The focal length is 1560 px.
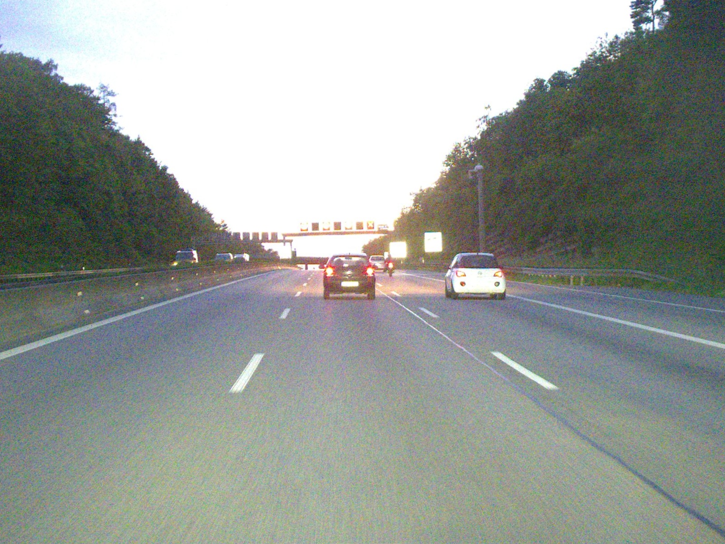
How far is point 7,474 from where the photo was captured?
10435 millimetres

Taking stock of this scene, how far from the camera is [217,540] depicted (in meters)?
8.06

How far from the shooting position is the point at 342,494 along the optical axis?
31.6ft

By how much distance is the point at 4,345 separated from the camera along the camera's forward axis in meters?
24.1

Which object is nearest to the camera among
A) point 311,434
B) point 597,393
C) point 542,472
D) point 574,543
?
point 574,543

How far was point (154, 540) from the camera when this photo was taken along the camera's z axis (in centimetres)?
811

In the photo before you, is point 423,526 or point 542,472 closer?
point 423,526

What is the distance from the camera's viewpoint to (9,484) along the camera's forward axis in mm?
10182

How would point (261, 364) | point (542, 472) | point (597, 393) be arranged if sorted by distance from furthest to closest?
point (261, 364) → point (597, 393) → point (542, 472)

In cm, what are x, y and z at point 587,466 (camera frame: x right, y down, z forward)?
(159, 136, 1099)

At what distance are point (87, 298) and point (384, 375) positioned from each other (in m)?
16.1

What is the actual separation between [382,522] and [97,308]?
26240mm

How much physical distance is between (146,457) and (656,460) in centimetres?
371

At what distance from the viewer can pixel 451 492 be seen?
383 inches

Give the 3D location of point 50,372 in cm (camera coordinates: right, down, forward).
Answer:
(-378, 121, 1886)

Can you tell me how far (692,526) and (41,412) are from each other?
7578 mm

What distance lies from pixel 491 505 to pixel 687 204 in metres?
70.0

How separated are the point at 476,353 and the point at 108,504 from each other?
1373 centimetres

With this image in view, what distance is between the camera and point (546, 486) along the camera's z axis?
1001 cm

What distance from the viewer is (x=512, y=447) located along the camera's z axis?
12.1 meters

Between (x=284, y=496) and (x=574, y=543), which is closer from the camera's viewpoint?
(x=574, y=543)

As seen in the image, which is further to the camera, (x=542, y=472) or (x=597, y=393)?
(x=597, y=393)

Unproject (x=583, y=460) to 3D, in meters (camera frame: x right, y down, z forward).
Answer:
(1.61, 1.36, 11.33)
